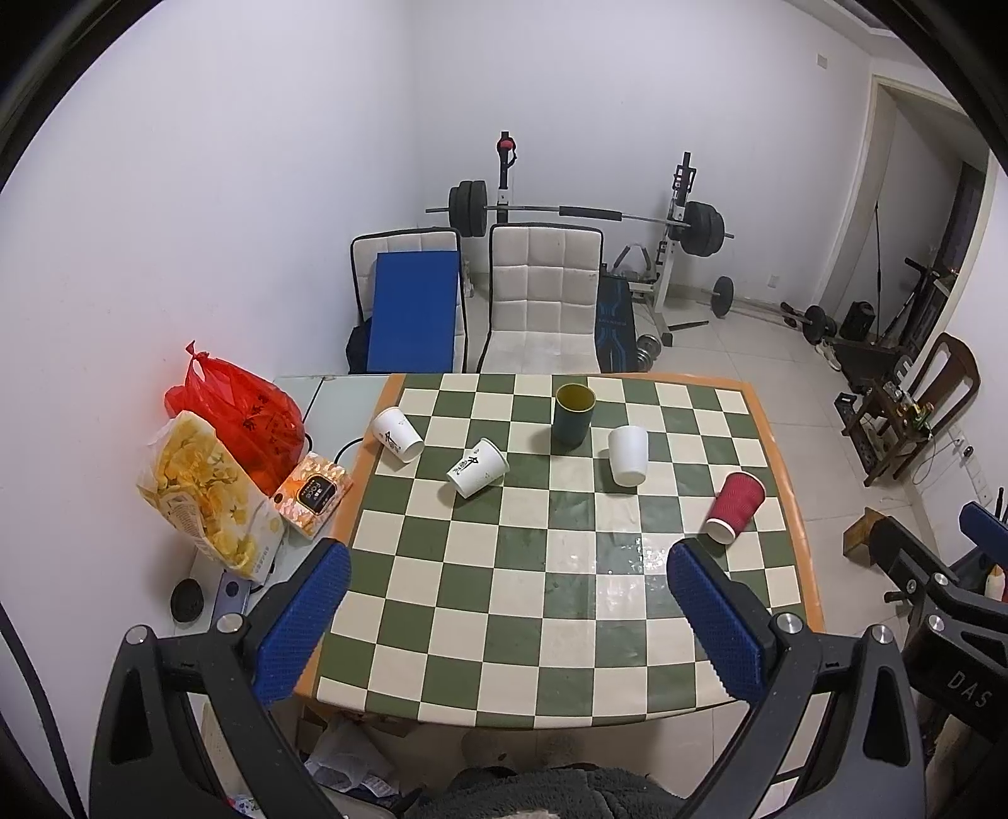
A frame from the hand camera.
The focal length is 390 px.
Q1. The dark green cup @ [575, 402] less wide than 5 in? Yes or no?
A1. yes

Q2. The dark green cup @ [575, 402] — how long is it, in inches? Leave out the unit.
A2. 4.6

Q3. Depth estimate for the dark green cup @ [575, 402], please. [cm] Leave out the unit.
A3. 69.1

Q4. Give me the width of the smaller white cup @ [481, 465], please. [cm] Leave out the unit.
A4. 9.3

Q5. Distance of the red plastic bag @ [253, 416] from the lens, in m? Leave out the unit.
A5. 0.587

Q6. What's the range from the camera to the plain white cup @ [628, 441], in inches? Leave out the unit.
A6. 25.3

